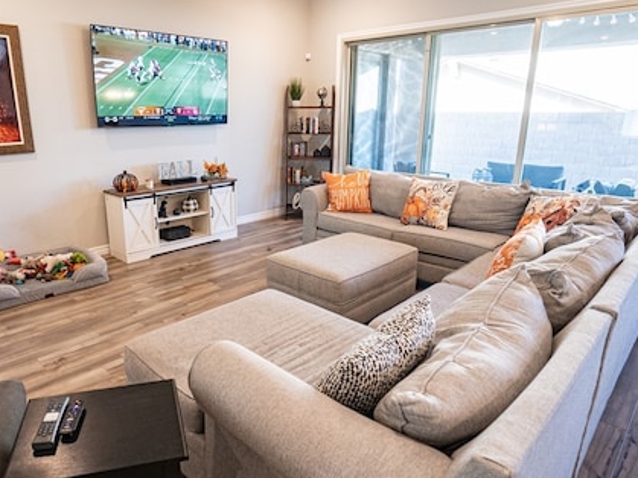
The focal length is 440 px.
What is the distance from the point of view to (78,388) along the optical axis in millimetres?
2100

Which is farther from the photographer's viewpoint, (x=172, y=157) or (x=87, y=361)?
(x=172, y=157)

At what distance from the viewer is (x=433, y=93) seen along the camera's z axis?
16.8 feet

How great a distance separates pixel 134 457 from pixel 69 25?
3803mm

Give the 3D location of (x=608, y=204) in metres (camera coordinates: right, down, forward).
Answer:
(1.83, -0.22, 3.15)

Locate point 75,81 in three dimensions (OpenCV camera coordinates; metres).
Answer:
(-2.14, -1.38, 3.62)

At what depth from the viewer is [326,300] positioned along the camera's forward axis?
8.69 feet

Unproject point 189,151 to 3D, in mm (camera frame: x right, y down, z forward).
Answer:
(-1430, -958, 4683)

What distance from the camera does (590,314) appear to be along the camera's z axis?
4.50ft

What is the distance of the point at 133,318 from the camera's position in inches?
114

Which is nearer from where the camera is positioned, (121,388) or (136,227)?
(121,388)

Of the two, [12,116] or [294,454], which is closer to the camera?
[294,454]

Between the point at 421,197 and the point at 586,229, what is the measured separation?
1.67 metres

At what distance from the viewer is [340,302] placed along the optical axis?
2616mm

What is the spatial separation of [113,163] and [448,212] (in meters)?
3.04

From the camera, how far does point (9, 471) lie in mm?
909

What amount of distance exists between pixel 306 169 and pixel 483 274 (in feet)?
12.2

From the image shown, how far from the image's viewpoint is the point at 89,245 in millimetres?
3976

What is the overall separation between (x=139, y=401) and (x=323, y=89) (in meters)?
5.24

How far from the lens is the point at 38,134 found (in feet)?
11.3

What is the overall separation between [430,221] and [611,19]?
2292 millimetres

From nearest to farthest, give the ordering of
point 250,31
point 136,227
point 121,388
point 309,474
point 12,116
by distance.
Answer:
point 309,474, point 121,388, point 12,116, point 136,227, point 250,31

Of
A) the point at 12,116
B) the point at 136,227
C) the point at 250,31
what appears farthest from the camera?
the point at 250,31
